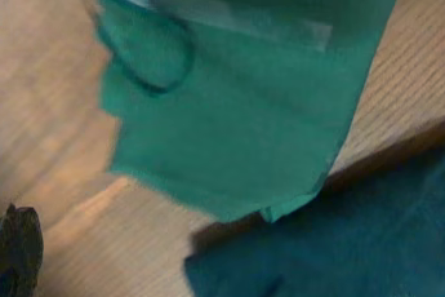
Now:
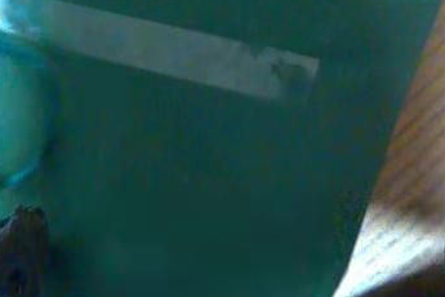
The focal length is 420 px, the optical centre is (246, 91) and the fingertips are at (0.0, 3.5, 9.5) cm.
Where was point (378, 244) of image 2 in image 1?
[362, 134]
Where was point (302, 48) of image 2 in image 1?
[323, 19]
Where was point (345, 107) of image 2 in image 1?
[343, 55]
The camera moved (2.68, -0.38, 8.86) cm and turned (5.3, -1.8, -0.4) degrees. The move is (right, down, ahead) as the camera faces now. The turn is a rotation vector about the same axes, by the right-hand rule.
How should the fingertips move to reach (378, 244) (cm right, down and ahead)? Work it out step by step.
Same point in image 1: (362, 134)
Lens distortion: small
With the camera's turn undone = (362, 134) rotated by (-5.3, 1.8, 0.4) degrees = (378, 175)
Shift in y = 175 - 244 = -69 px
Pixels from centre = 175 - 91 = 84 px
Depth = (focal length * move down - pixels from centre * move ahead) / shift = (420 * (-0.38) - 84 * 8.86) / (-69) = (-159.6 - 744.24) / (-69) = -903.84 / (-69) = 13.1 cm
Right of the camera = (x - centre x) * depth / focal length = (378 - 246) * 13.1 / 420 = 4.1 cm
Down from the camera = (y - centre y) * depth / focal length = (244 - 91) * 13.1 / 420 = 4.8 cm
From the fingertips = (right, down, depth) - fingertips = (4.1, 4.8, 13.1) - (0.0, 3.5, 9.5) = (4.1, 1.3, 3.6) cm
Is that point where the fingertips would close? no
